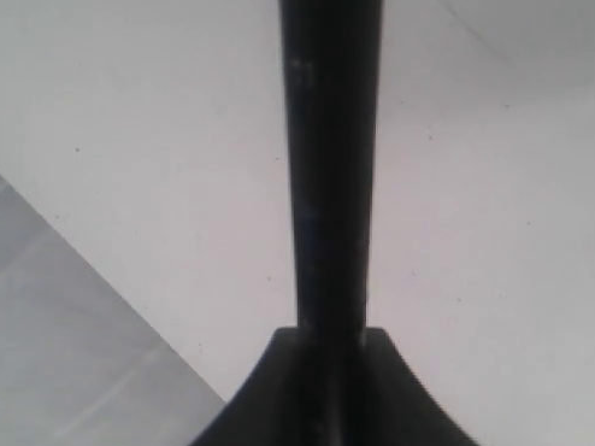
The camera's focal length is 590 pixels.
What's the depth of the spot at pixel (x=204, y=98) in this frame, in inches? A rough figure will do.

7 in

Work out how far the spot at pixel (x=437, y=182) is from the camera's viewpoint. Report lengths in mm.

145 mm

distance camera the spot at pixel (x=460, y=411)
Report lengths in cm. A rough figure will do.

23 cm

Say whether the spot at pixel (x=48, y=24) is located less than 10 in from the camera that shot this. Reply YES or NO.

YES

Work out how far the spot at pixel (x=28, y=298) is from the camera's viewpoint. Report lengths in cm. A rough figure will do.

37 cm

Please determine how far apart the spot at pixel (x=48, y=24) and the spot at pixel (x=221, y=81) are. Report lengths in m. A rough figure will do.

0.06 m

